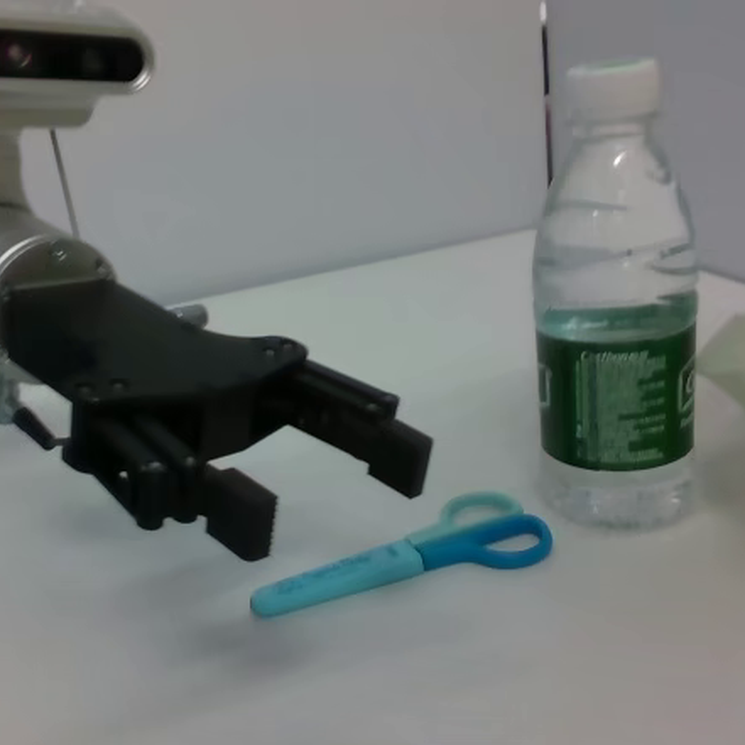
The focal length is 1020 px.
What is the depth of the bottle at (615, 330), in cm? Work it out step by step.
Actual span ≈ 17.3 cm
Edges: (615, 65), (615, 526)
Span in pixels = 526 − 65 = 461 px
Distance from the camera = focal length × actual span / span in pixels = 1020 × 17.3 / 461 = 38.3 cm
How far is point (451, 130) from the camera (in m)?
0.839
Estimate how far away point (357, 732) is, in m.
0.322
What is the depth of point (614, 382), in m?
0.379
